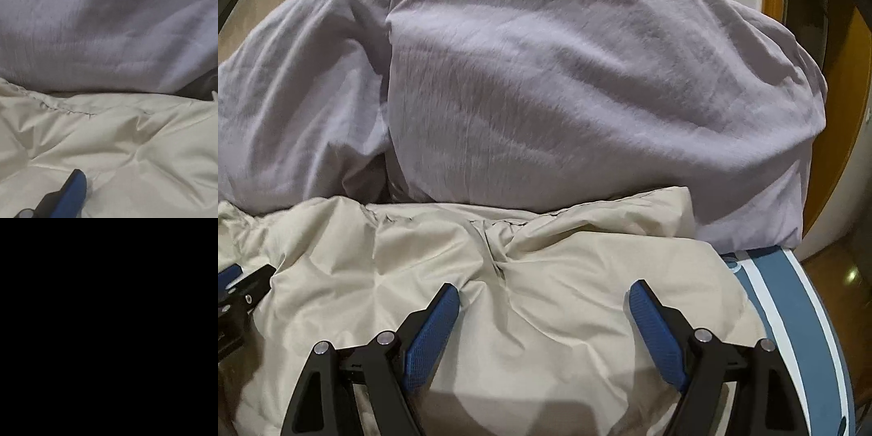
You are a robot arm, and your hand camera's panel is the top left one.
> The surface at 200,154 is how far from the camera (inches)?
roughly 4 inches
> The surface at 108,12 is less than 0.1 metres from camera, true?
no
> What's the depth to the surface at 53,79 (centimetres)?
roughly 17 centimetres
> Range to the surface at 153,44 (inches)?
roughly 6 inches
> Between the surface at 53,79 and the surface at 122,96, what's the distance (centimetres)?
roughly 6 centimetres
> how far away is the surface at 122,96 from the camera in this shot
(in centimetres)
roughly 17 centimetres
